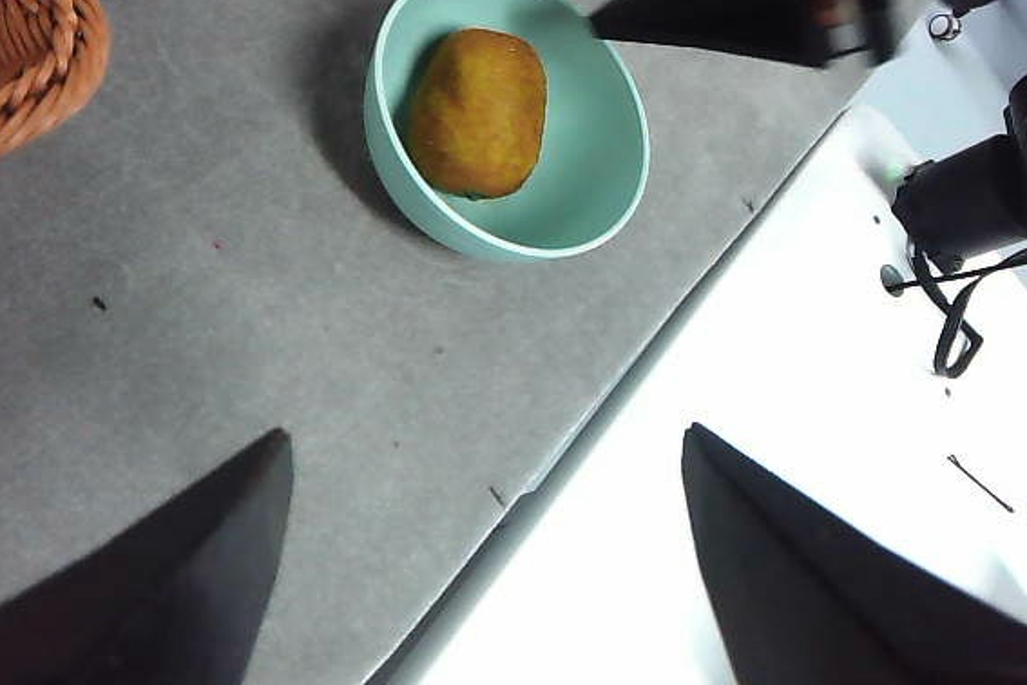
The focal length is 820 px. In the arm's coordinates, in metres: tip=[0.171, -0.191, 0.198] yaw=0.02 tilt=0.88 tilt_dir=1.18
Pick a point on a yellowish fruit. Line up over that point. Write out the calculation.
Yellowish fruit: pixel (477, 111)
Going straight down, the gripper lands at: (256, 550)
Error right in the image ≈ 0.056 m
Error up in the image ≈ 0.157 m
Image right, in the arm's axes = (cos(yaw), sin(yaw)) = (cos(0.02), sin(0.02)) = (1.000, 0.020)
Image up, in the arm's axes = (-sin(yaw), cos(yaw)) = (-0.020, 1.000)
Move = error right · image right + error up · image up = 0.056 · (1.000, 0.020) + 0.157 · (-0.020, 1.000) = (0.053, 0.158) m
Goal = tip + move = (0.171, -0.191) + (0.053, 0.158) = (0.224, -0.033) m
Distance to move = √(0.053² + 0.158²) = 0.167 m
Lined up before moving (within 0.02 m)? 0.167 ≥ 0.02, so no
